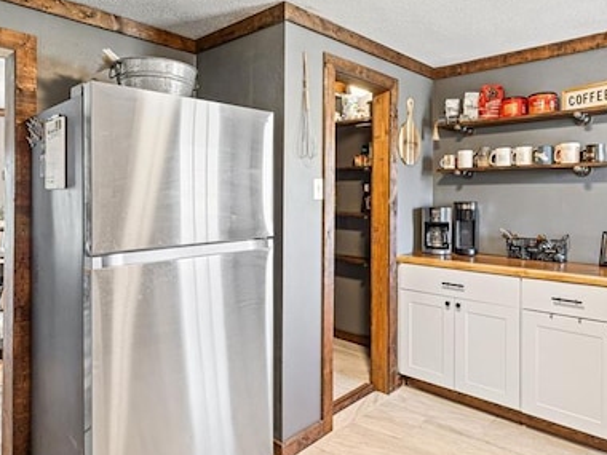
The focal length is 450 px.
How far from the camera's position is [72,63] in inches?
88.6

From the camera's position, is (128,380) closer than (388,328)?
Yes

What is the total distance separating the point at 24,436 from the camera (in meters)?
2.20

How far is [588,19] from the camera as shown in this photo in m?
2.42

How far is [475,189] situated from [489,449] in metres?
1.71

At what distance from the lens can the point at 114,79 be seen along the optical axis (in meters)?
2.04

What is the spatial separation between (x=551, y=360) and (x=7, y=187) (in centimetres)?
296

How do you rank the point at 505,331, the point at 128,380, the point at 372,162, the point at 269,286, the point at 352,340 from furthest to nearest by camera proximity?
the point at 352,340, the point at 372,162, the point at 505,331, the point at 269,286, the point at 128,380

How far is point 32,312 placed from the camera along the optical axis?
2142 millimetres

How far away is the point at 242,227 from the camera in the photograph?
204 centimetres

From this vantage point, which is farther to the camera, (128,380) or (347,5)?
(347,5)

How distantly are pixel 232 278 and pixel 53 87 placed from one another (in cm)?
133

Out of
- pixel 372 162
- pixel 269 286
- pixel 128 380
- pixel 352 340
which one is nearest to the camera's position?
pixel 128 380

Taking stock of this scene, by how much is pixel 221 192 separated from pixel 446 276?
1.64 meters

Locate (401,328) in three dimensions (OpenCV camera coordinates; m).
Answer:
(0.68, 0.68, 3.12)

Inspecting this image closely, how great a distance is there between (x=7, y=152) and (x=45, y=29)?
0.63 meters

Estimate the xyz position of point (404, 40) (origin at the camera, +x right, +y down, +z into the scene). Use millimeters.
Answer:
(644, -1192, 2763)

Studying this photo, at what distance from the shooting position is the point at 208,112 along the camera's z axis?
1853mm

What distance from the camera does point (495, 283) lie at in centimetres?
265

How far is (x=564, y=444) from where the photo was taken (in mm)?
2464

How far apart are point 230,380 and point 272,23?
5.80 feet

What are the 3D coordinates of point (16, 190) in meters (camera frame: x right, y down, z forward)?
(-1.35, -0.18, 2.11)

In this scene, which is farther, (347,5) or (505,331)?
(505,331)
